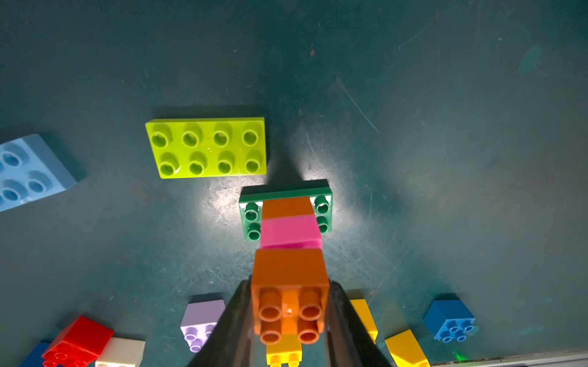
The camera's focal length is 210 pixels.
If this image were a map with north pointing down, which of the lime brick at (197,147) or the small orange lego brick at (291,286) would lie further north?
the small orange lego brick
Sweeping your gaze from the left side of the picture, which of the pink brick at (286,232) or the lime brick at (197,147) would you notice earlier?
the lime brick
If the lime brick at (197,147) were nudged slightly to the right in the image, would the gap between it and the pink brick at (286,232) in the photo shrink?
yes
